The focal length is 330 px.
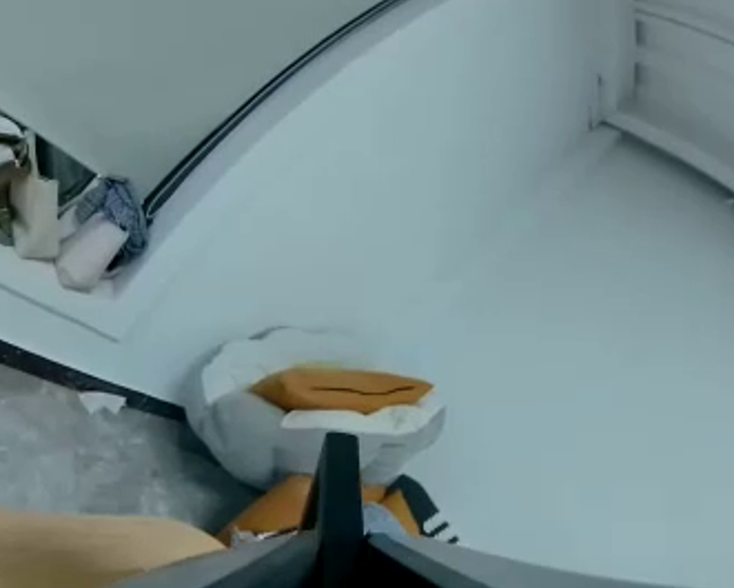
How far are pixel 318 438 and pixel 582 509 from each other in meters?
1.03

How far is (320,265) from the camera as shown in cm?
127.1

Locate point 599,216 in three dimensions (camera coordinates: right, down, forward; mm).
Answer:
(1120, -419, 1512)

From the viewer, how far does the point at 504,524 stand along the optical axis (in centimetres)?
102.3

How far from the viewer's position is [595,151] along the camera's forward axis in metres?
1.69

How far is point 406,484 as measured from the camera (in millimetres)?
1198

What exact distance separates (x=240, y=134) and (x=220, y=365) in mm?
754

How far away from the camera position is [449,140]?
1282mm

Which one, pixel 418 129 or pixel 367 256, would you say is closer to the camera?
pixel 418 129

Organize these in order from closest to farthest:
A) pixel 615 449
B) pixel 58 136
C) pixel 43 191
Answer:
1. pixel 43 191
2. pixel 58 136
3. pixel 615 449

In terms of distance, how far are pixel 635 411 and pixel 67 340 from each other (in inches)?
79.29

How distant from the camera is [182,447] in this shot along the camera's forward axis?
1.17 m

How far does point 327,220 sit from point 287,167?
0.24 m

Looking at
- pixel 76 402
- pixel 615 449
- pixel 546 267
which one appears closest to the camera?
pixel 76 402

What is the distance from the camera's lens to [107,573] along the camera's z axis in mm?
262

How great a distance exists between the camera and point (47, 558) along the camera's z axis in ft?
0.71

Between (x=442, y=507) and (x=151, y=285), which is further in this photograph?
(x=442, y=507)

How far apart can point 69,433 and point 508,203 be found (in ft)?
6.82

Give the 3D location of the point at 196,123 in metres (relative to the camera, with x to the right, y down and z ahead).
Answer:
(-0.543, -0.591, 1.022)

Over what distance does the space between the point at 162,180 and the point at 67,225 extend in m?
0.36

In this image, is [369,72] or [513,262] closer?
[369,72]

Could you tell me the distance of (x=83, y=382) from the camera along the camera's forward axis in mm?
923

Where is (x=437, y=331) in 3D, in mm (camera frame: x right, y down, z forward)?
(326, 166, 1526)
